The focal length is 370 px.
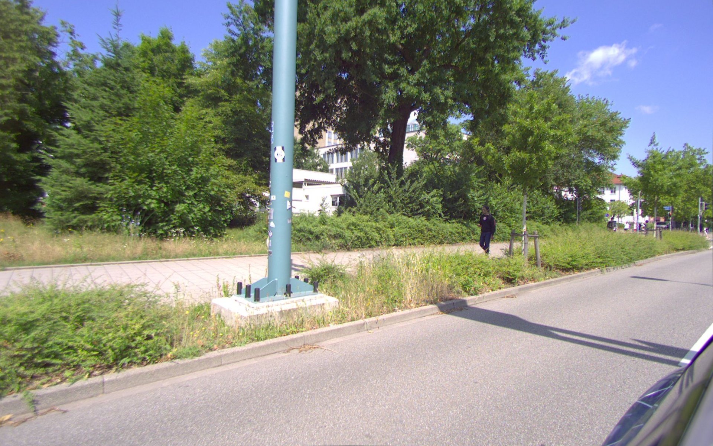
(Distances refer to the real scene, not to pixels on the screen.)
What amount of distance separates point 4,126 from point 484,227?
21034mm

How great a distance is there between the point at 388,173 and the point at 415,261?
37.7 ft

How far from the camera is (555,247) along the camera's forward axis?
1071 cm

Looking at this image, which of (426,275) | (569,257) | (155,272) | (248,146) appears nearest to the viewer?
(426,275)

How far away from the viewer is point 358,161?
5897 cm

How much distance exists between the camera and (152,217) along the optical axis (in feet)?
40.3

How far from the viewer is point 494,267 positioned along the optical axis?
27.8 ft

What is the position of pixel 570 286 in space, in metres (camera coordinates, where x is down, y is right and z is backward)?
(1.50, 5.00, -8.44)

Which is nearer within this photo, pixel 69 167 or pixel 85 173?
pixel 85 173

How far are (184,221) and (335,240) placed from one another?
506cm

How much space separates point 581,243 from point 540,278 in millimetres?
3672

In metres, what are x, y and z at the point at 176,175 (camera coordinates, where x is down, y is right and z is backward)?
(-1.24, -5.26, -11.09)

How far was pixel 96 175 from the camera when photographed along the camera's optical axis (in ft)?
41.3

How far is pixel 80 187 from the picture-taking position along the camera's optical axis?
11998 millimetres

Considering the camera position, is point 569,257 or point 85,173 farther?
point 85,173

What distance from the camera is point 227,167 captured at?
1331 cm

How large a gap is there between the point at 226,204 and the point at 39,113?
417 inches

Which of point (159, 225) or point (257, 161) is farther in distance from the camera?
point (257, 161)

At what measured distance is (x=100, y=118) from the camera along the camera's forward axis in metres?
12.7

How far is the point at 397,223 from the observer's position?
50.2 ft

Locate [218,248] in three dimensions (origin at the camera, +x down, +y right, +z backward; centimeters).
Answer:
(84, -387, -1071)

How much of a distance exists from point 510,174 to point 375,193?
8651 millimetres

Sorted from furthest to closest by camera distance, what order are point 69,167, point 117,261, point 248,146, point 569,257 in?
point 248,146 > point 69,167 > point 569,257 > point 117,261
